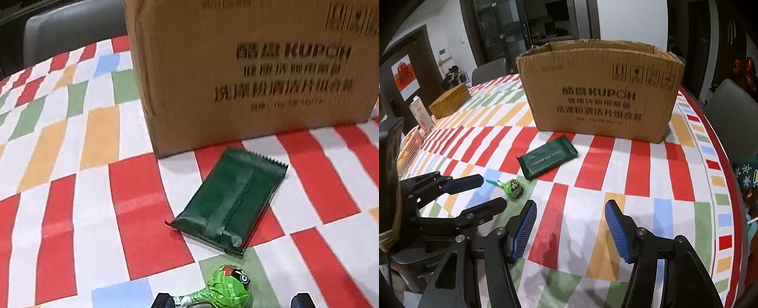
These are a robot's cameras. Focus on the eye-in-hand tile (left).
The range from the camera to the cardboard box near (264,64) is 204 mm.
Depth comparison of the dark green packet near (232,202) and the green lollipop near (229,289): the farther is the dark green packet.
The spot at pixel (159,225) has a depth from the camera of 189 mm.
The range from the camera to the spot at pixel (148,30) is 169 mm.
The scene depth at the spot at pixel (183,23) is 171 mm.
